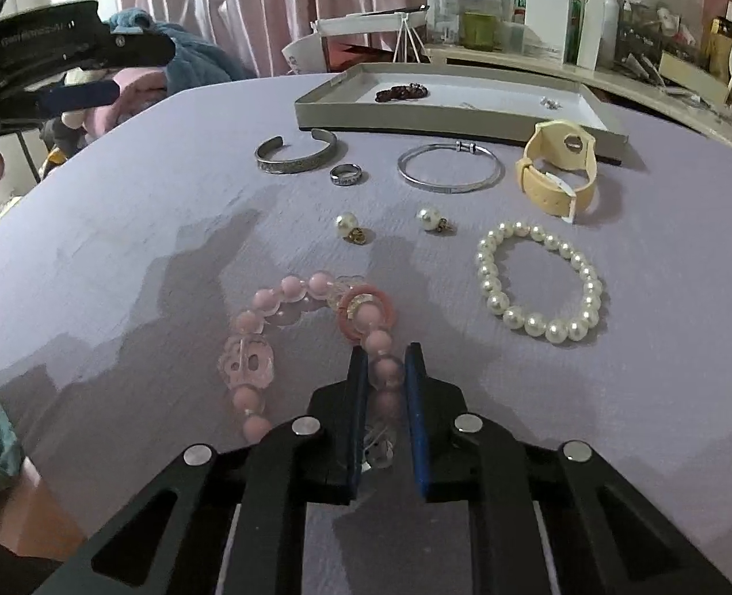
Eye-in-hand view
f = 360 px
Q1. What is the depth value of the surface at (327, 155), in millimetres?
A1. 251 mm

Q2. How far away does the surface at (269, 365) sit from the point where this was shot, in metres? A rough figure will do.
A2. 0.13 m

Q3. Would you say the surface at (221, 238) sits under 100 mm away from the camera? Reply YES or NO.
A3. NO

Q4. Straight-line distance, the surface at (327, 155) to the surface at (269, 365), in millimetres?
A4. 177 mm

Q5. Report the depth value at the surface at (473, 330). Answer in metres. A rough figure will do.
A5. 0.14 m

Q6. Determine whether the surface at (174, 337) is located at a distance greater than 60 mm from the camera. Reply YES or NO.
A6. YES

